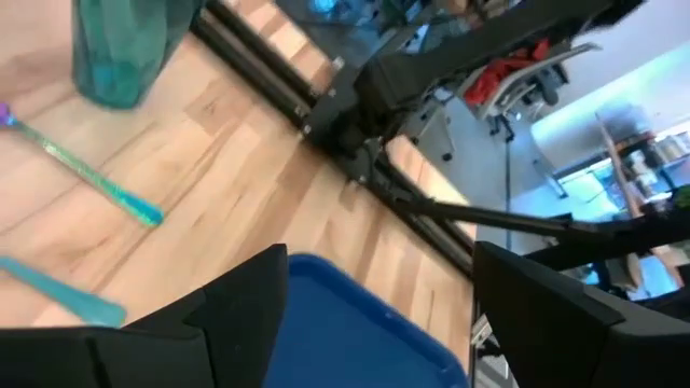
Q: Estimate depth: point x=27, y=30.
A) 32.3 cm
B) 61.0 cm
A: A) 32.3 cm
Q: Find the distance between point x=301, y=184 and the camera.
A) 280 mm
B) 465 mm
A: B) 465 mm
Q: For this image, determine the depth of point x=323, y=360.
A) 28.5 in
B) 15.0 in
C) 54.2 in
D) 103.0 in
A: B) 15.0 in
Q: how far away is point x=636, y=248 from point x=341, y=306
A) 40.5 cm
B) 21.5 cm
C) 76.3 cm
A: A) 40.5 cm
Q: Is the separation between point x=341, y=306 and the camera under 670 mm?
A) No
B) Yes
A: B) Yes
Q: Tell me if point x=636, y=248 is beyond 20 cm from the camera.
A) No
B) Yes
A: B) Yes
